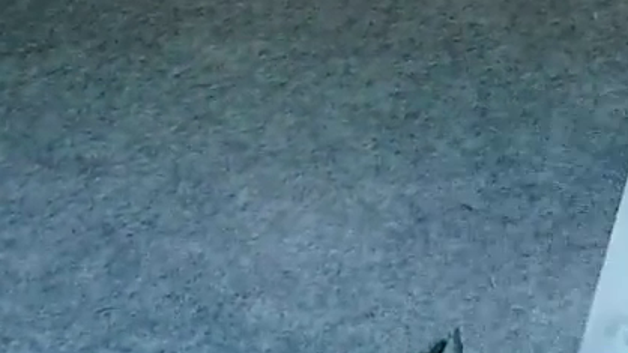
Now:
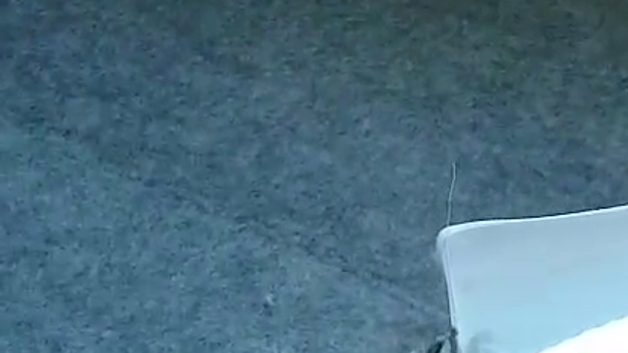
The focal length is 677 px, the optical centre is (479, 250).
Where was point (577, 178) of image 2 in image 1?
[518, 201]
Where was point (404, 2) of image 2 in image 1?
[278, 54]
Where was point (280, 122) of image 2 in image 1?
[134, 218]
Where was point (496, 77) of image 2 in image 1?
[397, 109]
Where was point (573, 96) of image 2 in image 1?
[494, 110]
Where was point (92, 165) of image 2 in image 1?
out of view
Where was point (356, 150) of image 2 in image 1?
[233, 230]
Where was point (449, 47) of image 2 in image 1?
[337, 90]
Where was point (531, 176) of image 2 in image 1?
[458, 212]
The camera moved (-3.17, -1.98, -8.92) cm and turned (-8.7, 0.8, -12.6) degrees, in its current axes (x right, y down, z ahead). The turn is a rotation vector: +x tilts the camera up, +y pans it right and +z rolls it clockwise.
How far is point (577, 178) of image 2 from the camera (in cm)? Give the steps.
Match in image 1: (518, 201)
Lens distortion: small
With the camera's turn undone = (518, 201) rotated by (8.7, -0.8, 12.6) degrees = (531, 106)
Disparity in y = 106 - 178 = -72 px
Pixels from centre = 106 - 250 = -144 px
Depth = (focal length * move down - pixels from centre * move ahead) / disparity = (677 * (-1.98) - (-144) * (-8.92)) / (-72) = (-1340.46 - 1284.48) / (-72) = -2624.94 / (-72) = 36.5 cm
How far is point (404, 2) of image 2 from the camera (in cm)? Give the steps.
Match in image 1: (278, 54)
Lens distortion: small
With the camera's turn undone = (278, 54) rotated by (8.7, -0.8, 12.6) degrees = (317, -108)
Disparity in y = -108 - 2 = -110 px
Pixels from centre = -108 - 250 = -358 px
Depth = (focal length * move down - pixels from centre * move ahead) / disparity = (677 * (-1.98) - (-358) * (-8.92)) / (-110) = (-1340.46 - 3193.36) / (-110) = -4533.82 / (-110) = 41.2 cm
